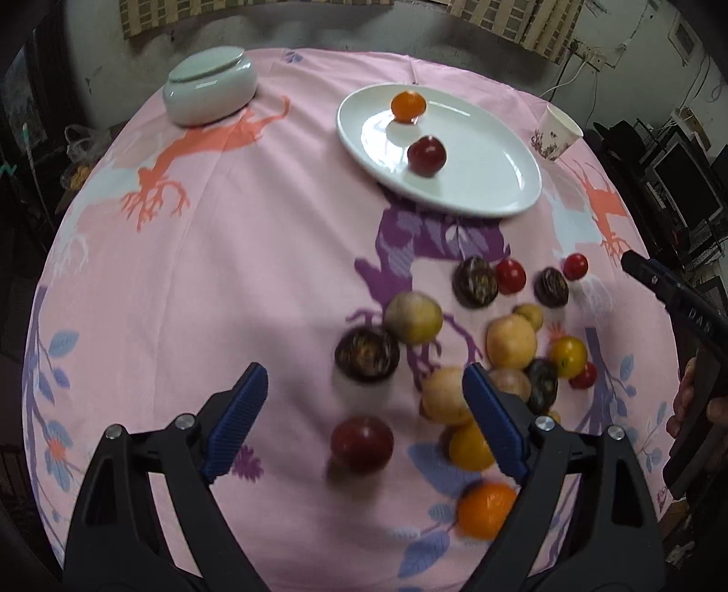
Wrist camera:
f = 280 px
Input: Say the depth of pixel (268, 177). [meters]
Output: about 0.248 metres
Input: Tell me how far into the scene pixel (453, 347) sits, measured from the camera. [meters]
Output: about 0.207 metres
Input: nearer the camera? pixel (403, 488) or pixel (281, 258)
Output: pixel (403, 488)
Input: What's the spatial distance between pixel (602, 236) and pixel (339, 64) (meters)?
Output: about 0.507 metres
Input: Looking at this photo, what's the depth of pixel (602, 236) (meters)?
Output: about 0.293 metres
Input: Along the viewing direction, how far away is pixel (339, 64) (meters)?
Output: about 0.372 metres
